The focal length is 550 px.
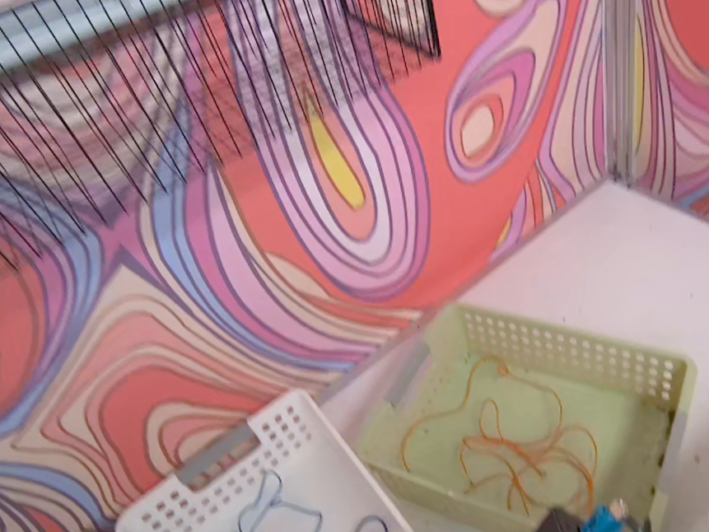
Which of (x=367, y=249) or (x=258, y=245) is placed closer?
(x=258, y=245)

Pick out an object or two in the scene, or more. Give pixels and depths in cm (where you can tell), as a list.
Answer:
- orange cable (520, 454)
- white basket (164, 510): 61.6 cm
- yellow basket (561, 343): 58.0 cm

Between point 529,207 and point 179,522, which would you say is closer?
point 179,522

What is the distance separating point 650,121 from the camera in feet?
2.640

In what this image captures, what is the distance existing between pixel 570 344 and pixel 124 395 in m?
0.477

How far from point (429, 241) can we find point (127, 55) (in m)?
0.390

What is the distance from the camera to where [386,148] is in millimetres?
696

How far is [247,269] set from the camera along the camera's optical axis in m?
0.669

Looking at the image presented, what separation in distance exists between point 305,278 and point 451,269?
22.3 centimetres

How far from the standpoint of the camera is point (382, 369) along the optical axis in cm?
73.8

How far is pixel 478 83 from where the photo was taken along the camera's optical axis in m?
0.719

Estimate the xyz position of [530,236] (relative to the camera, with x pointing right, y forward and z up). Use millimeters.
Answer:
(281, 848, 45)

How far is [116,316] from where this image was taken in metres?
0.623

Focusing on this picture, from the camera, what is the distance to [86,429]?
0.648 meters

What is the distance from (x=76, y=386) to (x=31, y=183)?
0.626ft

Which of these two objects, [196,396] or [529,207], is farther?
[529,207]

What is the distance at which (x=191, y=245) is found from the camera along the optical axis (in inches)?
24.89

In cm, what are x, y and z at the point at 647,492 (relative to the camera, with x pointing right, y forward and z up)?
(28.9, 48.4, -21.2)
